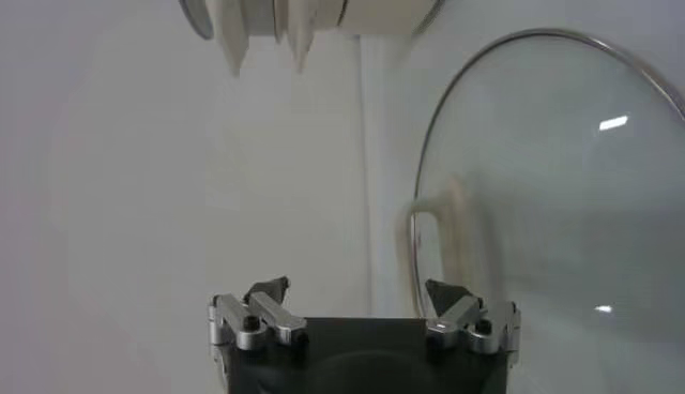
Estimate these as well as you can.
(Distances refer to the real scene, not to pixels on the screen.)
[INFO] d(the spot at pixel (x=389, y=134), the spot at pixel (x=92, y=358)): 56.6 cm
[INFO] the spot at pixel (x=493, y=21) distance from viewpoint: 24.6 cm
[INFO] viewer distance to the spot at pixel (x=92, y=358): 54.2 cm
[INFO] the spot at pixel (x=628, y=339) distance from lens: 16.1 cm
